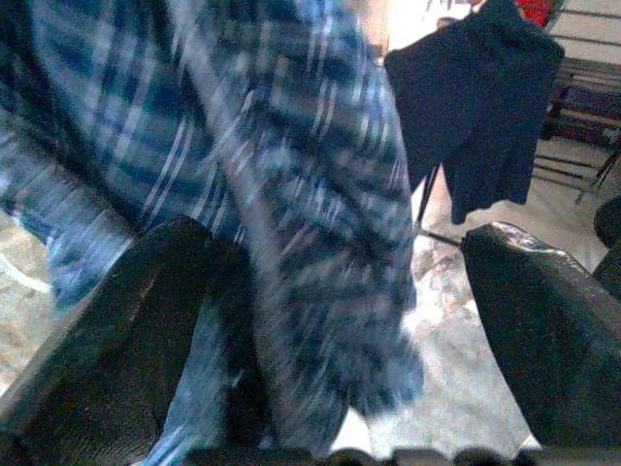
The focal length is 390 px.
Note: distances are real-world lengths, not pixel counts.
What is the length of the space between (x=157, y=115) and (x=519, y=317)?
9.3cm

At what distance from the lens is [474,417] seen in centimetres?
81.1

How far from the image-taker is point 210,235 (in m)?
0.102

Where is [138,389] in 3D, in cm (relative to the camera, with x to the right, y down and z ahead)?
(-2.8, 2.6, 6.4)

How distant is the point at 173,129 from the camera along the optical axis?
0.326 ft

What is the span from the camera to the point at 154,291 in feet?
0.225

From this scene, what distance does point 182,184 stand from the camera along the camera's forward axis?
10.4 cm

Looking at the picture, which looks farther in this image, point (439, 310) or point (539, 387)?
point (439, 310)

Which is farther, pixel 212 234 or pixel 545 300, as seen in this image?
pixel 212 234

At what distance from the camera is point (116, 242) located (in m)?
0.100

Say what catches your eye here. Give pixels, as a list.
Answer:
- blurred plaid cloth (273, 195)

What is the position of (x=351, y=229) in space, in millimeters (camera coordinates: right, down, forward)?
(12, 0, 111)

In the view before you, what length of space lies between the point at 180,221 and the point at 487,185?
2.736 feet

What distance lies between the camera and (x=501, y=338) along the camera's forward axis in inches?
3.25

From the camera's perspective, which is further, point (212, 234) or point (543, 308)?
point (212, 234)

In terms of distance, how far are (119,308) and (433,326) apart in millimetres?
951

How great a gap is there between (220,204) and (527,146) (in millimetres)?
837

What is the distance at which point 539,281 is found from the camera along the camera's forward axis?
2.75 inches
